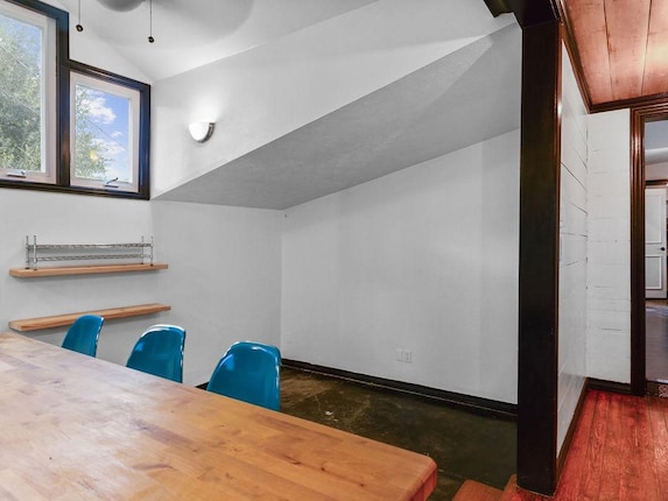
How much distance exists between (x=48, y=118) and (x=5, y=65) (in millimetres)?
402

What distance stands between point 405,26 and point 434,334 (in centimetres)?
261

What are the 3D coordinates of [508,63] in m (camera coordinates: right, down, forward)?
(1.01, -1.08, 2.52)

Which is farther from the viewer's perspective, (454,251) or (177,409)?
(454,251)

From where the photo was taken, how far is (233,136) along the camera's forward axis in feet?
10.9

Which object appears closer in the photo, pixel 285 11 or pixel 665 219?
pixel 285 11

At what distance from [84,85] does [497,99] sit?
308 centimetres

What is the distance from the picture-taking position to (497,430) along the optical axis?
3.32 metres

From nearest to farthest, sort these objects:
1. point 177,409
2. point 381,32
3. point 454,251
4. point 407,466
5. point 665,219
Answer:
point 407,466
point 177,409
point 381,32
point 454,251
point 665,219

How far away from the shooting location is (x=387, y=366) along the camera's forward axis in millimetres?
4265

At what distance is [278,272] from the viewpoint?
16.3 feet

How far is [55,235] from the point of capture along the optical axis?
3.06m

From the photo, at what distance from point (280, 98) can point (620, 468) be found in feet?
9.84

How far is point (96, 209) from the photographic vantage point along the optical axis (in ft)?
10.8

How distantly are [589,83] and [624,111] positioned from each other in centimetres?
58

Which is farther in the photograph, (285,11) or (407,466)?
(285,11)

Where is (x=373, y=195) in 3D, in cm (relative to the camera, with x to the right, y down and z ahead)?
(40, -56, 436)

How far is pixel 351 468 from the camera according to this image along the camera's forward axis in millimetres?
1057

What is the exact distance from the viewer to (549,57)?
6.51 feet

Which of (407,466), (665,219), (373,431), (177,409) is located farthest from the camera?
(665,219)

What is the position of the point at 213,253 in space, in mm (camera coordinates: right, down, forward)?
(-1176, 28, 4205)

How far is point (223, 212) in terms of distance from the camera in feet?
14.1

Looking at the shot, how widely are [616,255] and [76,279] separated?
4154 millimetres
